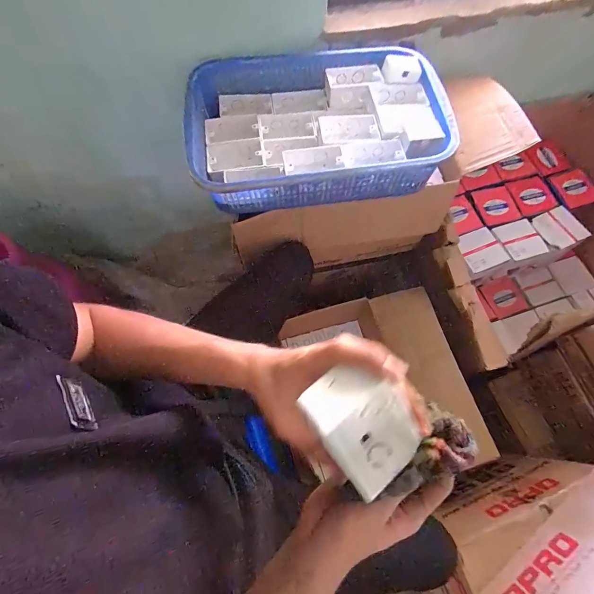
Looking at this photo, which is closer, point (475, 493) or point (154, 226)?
point (475, 493)

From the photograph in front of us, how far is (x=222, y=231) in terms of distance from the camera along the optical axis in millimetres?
1089

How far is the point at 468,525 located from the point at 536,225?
828 mm

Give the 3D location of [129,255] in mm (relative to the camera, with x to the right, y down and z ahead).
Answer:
(-544, -136, 1080)

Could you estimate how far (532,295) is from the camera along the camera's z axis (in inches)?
42.41

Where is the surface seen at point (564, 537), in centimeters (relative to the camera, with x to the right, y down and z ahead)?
(45.9, 41.2, 56.9)

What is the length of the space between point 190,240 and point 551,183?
45.21 inches

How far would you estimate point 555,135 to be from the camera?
1.001 m

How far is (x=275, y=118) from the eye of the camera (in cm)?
68.1

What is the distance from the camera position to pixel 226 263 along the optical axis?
3.733ft

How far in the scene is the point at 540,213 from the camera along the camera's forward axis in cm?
100.1

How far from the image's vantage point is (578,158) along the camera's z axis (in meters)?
1.017

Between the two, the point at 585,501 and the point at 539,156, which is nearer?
the point at 585,501

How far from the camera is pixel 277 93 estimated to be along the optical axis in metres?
0.696

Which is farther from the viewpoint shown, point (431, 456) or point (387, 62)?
point (387, 62)

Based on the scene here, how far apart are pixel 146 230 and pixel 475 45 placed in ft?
3.195

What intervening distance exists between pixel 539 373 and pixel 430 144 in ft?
2.104

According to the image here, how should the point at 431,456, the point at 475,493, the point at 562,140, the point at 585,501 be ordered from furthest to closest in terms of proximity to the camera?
the point at 562,140
the point at 475,493
the point at 585,501
the point at 431,456

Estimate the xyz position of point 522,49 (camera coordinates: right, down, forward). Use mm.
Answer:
(536, -587, 788)

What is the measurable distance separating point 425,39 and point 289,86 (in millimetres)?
301

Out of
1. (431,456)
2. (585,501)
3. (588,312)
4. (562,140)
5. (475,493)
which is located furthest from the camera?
(562,140)

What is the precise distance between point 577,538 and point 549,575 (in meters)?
0.079

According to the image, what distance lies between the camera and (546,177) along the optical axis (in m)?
1.031
